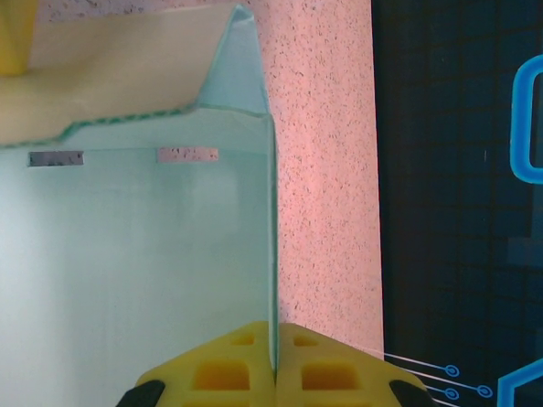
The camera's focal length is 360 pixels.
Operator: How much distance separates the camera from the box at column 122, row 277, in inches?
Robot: About 6in.
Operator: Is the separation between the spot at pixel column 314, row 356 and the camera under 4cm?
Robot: No.
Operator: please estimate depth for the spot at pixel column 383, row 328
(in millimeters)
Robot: About 529mm.
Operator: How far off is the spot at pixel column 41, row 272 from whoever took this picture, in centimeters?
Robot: About 14cm.
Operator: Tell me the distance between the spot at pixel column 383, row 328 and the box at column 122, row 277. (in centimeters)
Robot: About 47cm.
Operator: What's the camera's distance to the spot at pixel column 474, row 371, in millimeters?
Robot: About 468mm.
